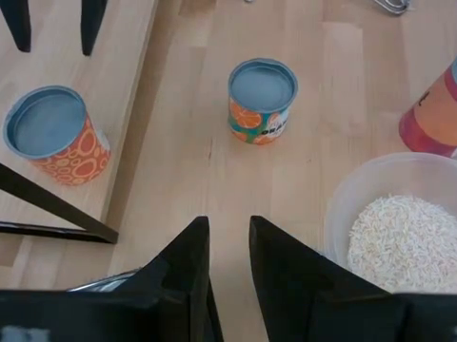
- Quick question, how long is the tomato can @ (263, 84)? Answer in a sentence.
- It's 83 mm long.
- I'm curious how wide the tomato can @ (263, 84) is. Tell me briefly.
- Probably around 57 mm.
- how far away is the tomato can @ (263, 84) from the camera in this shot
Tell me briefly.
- About 294 mm.
